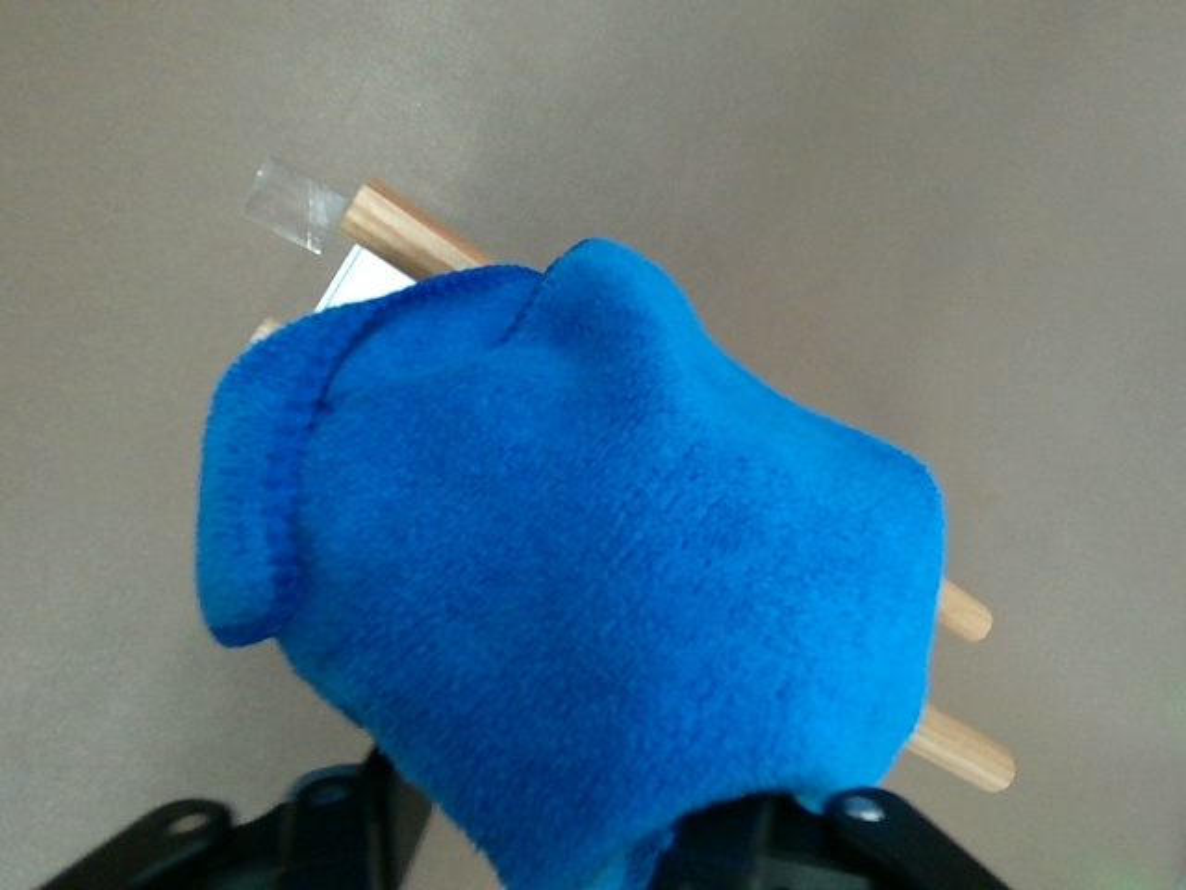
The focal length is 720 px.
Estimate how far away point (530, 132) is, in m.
0.280
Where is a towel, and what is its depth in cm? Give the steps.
Location: (573, 575)
Edge pixels: (299, 320), (846, 789)
Apparent span = sqrt((846 - 299)^2 + (789 - 320)^2) = 721 px
Actual span: about 12.0 cm
Distance from the camera = focal length * actual span / apparent span = 720 * 12.0 / 721 = 12.0 cm
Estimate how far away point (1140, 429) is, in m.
0.412
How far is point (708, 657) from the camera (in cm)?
10.2
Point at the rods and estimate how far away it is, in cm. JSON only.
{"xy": [401, 223], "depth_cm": 16.2}
